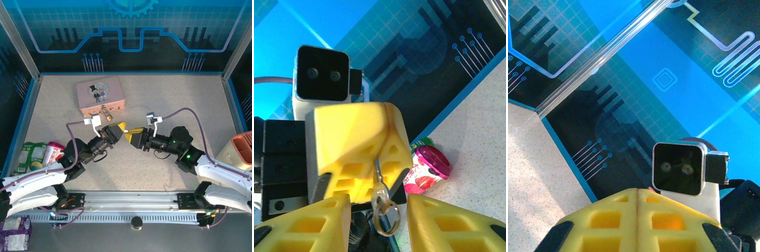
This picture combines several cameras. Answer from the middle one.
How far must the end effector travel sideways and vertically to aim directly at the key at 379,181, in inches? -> Aligning the claw with the key at 379,181 in the tool frame takes 0.0 in to the right and 0.3 in up.
